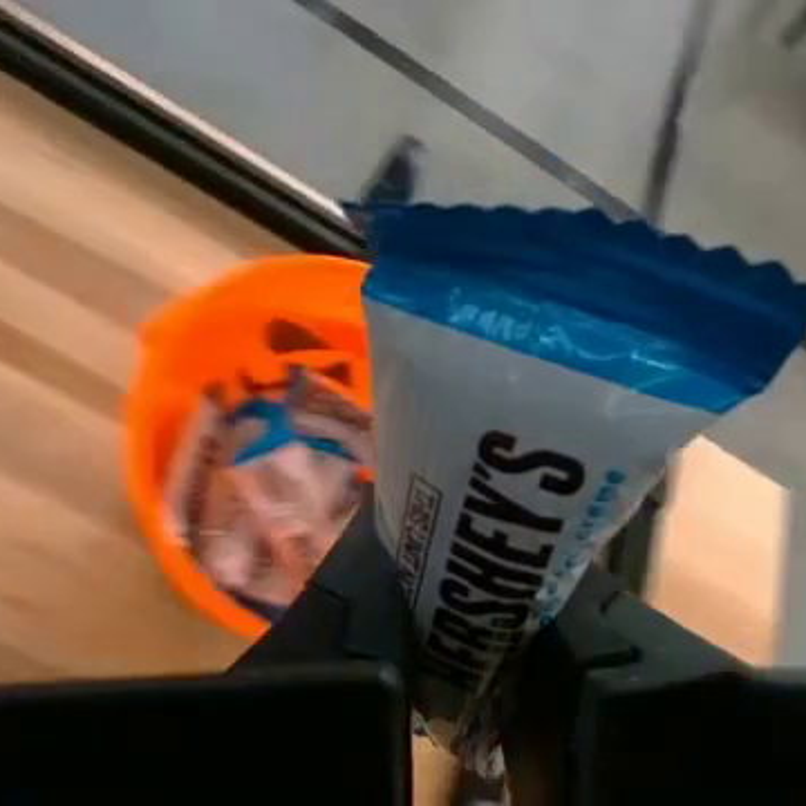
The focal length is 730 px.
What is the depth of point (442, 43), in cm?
205.3
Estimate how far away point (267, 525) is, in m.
0.29
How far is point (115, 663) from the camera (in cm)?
30.0
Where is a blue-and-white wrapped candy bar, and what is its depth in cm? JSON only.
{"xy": [525, 426], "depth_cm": 5.9}
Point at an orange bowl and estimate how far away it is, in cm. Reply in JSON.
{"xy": [247, 480], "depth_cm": 29.2}
